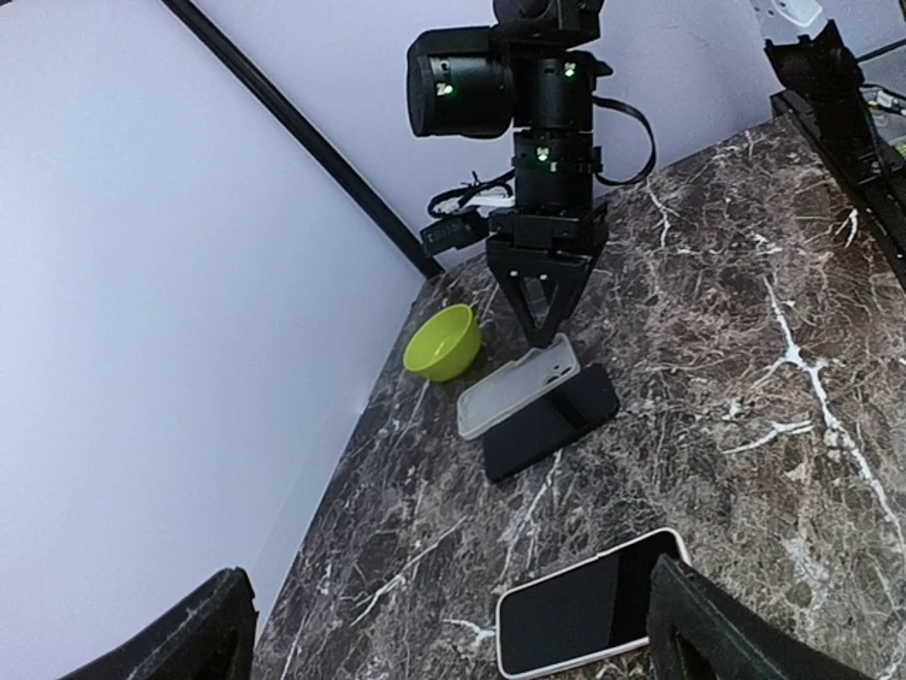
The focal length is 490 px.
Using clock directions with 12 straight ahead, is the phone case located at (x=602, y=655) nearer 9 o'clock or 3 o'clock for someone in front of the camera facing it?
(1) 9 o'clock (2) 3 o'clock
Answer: 1
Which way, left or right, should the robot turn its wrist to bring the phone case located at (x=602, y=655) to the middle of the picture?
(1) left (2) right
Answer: 2
